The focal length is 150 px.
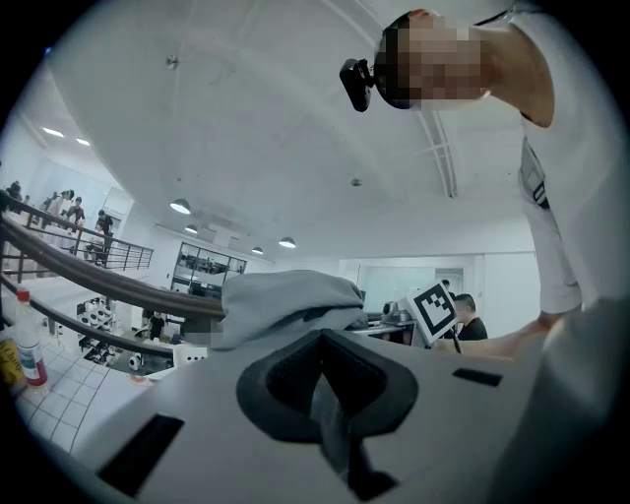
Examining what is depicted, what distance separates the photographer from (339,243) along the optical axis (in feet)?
13.944

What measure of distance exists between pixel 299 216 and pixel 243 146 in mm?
2636

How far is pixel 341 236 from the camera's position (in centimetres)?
422.9

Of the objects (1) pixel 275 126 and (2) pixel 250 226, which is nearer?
(1) pixel 275 126

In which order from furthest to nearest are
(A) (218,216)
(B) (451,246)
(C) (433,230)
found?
(A) (218,216), (C) (433,230), (B) (451,246)

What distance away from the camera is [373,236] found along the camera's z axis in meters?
3.551

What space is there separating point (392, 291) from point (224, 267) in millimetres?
6649

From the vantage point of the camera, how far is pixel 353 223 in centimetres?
400.2

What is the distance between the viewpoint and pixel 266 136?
7.291ft

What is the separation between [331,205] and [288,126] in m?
2.295

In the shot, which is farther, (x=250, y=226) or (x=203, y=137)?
(x=250, y=226)

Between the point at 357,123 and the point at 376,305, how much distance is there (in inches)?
195.52

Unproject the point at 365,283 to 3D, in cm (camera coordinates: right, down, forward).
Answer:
(183.8, 115.3, 521.4)

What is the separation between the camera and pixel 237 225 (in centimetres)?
592.3

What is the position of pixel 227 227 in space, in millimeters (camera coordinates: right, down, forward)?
(-3511, -994, 5409)

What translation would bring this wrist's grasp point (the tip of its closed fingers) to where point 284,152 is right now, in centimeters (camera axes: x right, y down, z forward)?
(-60.3, -202.2, 243.5)

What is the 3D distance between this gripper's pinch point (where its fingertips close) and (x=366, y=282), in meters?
5.517

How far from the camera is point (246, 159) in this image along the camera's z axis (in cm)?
277.5

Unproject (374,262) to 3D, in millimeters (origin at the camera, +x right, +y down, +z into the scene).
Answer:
(2087, 345, 5026)

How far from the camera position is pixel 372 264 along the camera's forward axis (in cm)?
509.1

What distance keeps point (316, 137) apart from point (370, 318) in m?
2.744

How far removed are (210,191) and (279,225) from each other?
262.2 centimetres

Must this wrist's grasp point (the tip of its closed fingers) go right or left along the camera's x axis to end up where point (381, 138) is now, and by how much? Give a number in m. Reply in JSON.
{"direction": "right", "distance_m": 1.044}

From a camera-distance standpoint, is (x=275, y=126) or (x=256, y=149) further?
(x=256, y=149)

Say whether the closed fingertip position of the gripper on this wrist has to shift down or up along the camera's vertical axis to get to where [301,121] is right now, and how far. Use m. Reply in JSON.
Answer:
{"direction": "up", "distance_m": 2.133}

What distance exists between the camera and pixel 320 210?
425.5 cm

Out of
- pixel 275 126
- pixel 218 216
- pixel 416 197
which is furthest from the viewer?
pixel 218 216
